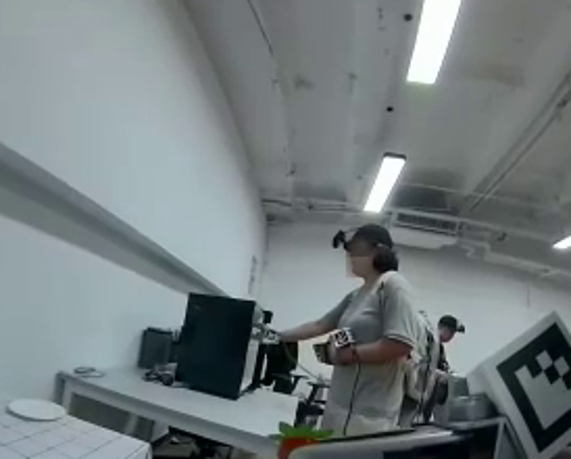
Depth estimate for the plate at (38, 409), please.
52 cm
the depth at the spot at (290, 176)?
392 cm
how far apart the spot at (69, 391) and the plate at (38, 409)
59 cm
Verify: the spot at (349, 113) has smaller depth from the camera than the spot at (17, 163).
no
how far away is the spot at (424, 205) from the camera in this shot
472 cm
